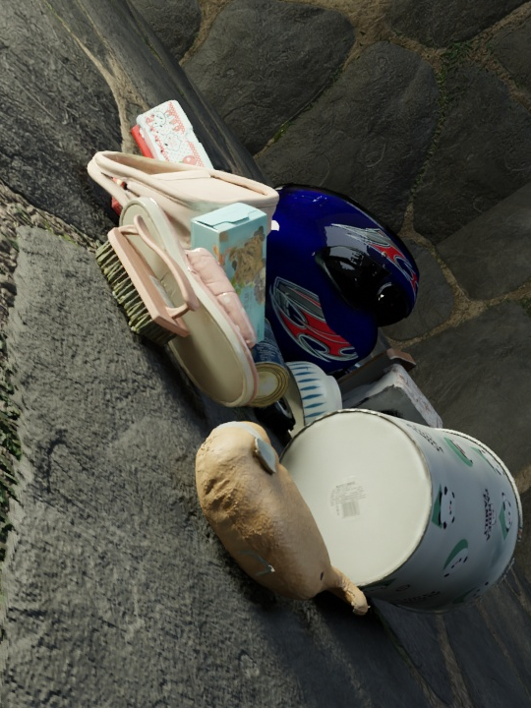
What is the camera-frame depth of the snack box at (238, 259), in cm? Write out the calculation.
Opposite edges: (259, 209), (259, 341)
Physical span across the line of sight ≈ 15.4 cm
Span in pixels = 341 - 209 = 132 px
Focal length ≈ 900 px
Distance = focal length · physical span / span in pixels = 900 · 15.4 / 132 = 105.0 cm
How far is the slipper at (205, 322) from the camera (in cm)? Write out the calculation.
Opposite edges: (125, 205), (248, 406)
Physical span across the line of sight ≈ 26.2 cm
Span in pixels = √((248 - 125)² + (406 - 205)²) = 236 px
Distance = focal length · physical span / span in pixels = 900 · 26.2 / 236 = 99.9 cm
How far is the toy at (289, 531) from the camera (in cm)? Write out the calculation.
Opposite edges: (241, 421), (358, 615)
Physical span across the line of sight ≈ 20.7 cm
Span in pixels = √((358 - 241)² + (615 - 421)²) = 227 px
Distance = focal length · physical span / span in pixels = 900 · 20.7 / 227 = 82.1 cm
